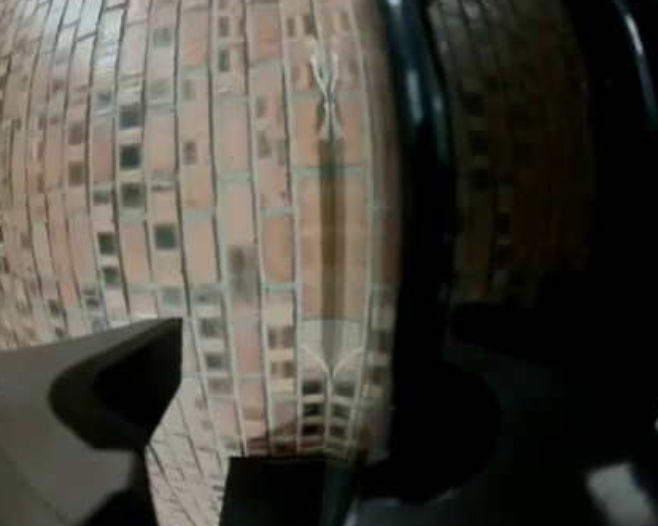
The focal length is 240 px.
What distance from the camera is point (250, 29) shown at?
258 mm

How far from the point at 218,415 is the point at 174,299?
277 mm

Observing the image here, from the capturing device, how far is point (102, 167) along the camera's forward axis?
10.22 inches

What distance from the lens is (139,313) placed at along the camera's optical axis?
344 mm

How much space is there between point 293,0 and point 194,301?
1.803ft

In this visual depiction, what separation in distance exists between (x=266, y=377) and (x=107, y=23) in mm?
753

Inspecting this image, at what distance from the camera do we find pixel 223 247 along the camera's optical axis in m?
0.346

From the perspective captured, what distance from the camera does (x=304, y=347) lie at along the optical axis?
0.426 meters

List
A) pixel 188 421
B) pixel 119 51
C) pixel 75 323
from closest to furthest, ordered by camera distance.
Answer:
pixel 119 51
pixel 75 323
pixel 188 421

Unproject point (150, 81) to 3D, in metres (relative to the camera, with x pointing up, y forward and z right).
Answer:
(0.287, 0.241, -0.274)

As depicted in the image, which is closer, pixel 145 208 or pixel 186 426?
pixel 145 208

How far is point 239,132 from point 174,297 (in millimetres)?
294

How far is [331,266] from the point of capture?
0.393 m

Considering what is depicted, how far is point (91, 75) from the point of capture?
0.659 ft

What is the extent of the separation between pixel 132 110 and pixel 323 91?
1.044 ft

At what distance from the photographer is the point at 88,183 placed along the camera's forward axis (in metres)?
0.259

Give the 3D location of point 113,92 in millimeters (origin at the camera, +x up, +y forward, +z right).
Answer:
(277, 227, -347)

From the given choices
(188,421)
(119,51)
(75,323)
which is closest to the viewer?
(119,51)

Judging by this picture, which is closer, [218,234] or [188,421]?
[218,234]

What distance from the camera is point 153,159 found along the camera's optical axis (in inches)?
11.05

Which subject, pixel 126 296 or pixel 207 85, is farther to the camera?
pixel 126 296

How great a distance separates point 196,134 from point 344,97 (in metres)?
0.238

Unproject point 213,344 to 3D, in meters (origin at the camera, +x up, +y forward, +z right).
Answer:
(-0.150, 0.389, -0.194)
